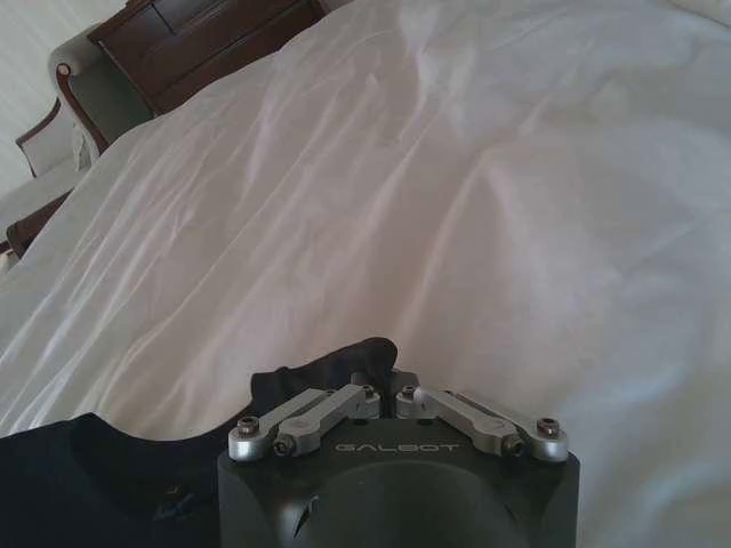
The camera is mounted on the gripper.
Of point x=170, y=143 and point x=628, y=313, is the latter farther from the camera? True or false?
False
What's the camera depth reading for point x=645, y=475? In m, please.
0.194 m or so.
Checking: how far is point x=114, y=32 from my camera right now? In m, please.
Roughly 2.324 m.
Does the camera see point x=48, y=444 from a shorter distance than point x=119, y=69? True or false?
True
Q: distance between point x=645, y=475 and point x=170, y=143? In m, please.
Just about 0.964 m.
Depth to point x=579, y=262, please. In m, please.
About 0.273 m.
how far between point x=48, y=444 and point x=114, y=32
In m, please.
It's about 2.667 m.
